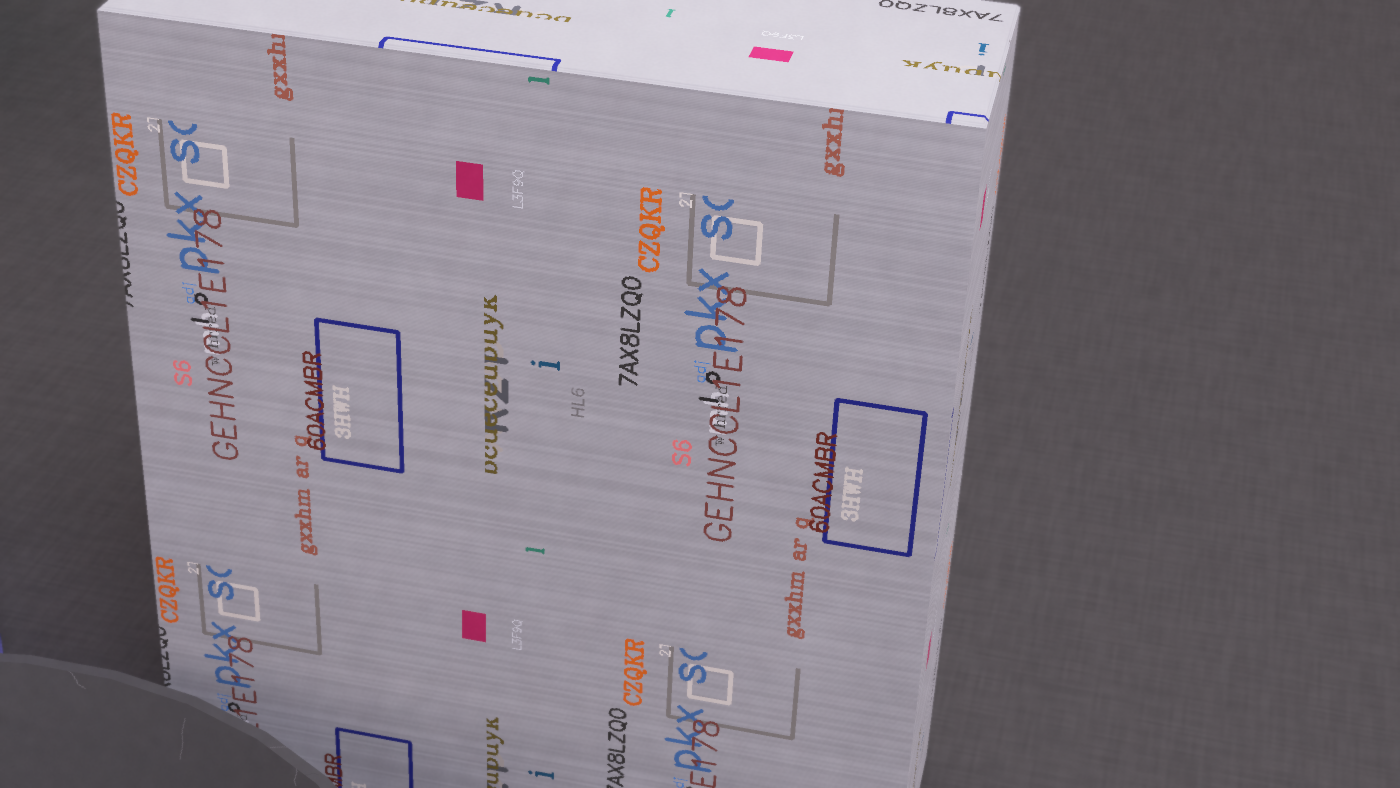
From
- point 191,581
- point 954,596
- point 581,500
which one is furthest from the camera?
point 954,596

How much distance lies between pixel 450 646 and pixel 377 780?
0.155ft

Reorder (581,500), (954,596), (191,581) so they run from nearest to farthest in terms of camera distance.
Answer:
1. (581,500)
2. (191,581)
3. (954,596)

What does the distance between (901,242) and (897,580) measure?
0.256 feet

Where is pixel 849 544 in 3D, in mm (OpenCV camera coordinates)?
(31, 31, 468)

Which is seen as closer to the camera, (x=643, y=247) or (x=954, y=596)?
(x=643, y=247)

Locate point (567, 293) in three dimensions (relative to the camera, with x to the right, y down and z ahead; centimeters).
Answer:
(-2.6, -2.0, 45.2)

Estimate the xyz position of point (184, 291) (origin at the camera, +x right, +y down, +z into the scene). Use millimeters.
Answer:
(-107, -21, 472)

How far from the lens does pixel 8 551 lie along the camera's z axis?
0.627 m

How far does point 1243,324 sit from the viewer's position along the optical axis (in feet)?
2.518

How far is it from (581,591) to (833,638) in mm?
55

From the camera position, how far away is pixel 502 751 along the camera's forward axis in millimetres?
518

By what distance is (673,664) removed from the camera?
1.621 ft

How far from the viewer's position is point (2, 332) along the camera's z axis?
727 millimetres

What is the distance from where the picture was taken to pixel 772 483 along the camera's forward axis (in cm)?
46.4

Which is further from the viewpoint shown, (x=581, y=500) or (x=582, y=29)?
(x=581, y=500)

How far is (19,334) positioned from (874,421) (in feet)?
1.226

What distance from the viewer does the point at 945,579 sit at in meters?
0.526

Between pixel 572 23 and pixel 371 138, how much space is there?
45 mm

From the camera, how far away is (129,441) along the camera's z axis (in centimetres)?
67.7

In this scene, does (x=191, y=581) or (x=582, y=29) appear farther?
(x=191, y=581)

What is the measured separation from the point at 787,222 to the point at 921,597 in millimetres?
88

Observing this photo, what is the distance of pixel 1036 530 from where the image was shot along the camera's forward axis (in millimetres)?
658
